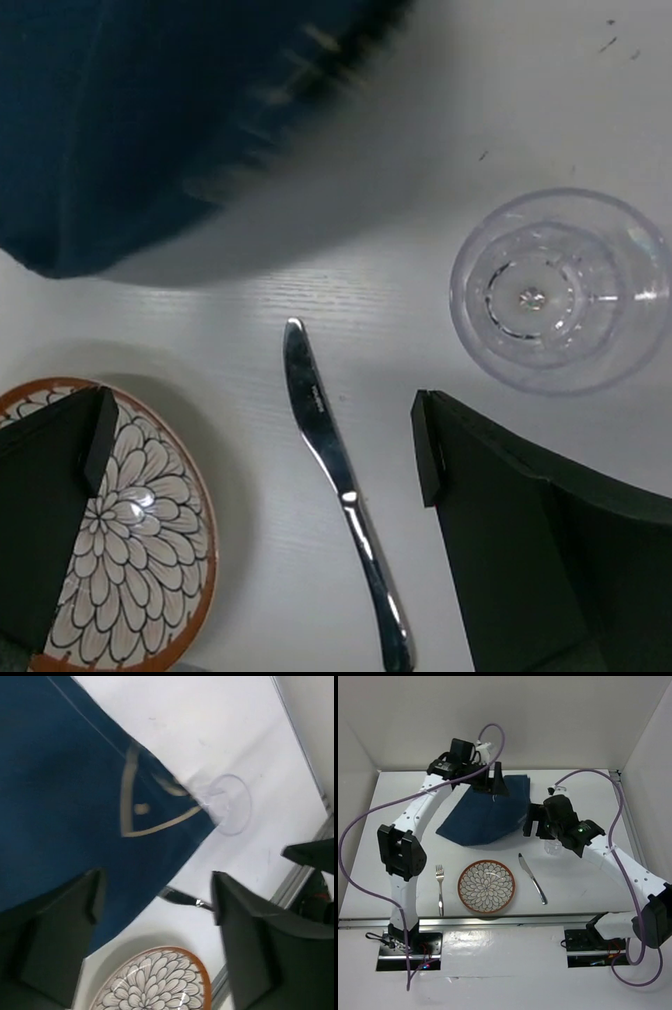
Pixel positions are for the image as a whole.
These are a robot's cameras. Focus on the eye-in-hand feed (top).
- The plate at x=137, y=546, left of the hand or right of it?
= left
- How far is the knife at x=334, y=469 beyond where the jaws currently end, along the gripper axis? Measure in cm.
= 7.1
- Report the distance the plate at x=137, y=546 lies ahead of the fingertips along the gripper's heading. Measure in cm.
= 4.5
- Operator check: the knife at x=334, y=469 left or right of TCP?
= right
